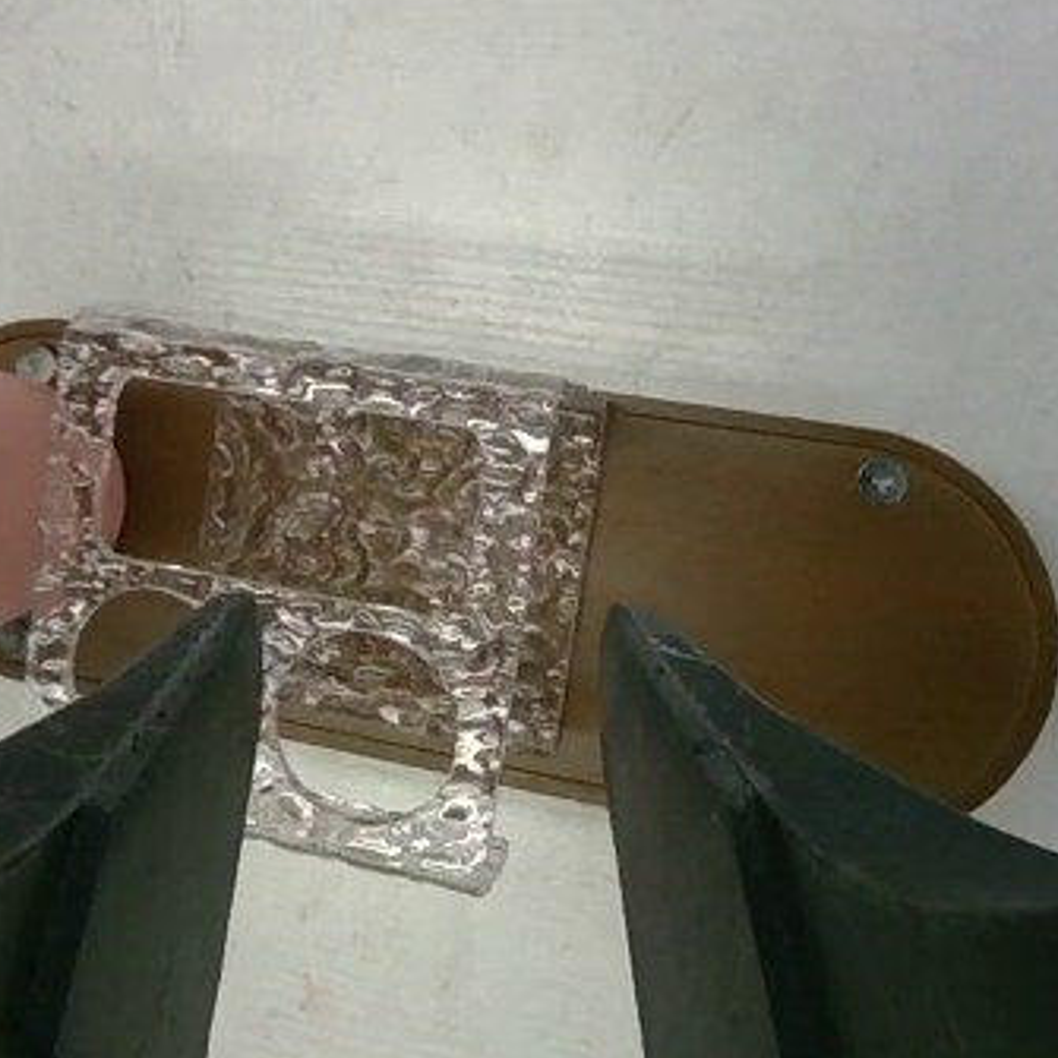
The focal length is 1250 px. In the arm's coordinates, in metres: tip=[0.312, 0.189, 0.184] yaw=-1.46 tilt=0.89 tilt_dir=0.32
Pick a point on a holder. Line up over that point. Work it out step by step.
Holder: pixel (361, 513)
Spot straight below the gripper: (539, 577)
Gap right in the image ≈ -0.045 m
Gap up in the image ≈ 0.010 m
Image right, in the arm's axes = (cos(yaw), sin(yaw)) = (cos(-1.46), sin(-1.46)) = (0.111, -0.994)
Image up, in the arm's axes = (-sin(yaw), cos(yaw)) = (0.994, 0.111)
Move = gap right · image right + gap up · image up = -0.045 · (0.111, -0.994) + 0.010 · (0.994, 0.111) = (0.005, 0.046) m
Goal = tip + move = (0.312, 0.189) + (0.005, 0.046) = (0.317, 0.235) m
Length of the move = √(0.005² + 0.046²) = 0.046 m
Lined up before the move (within 0.02 m)? 0.046 ≥ 0.02, so no
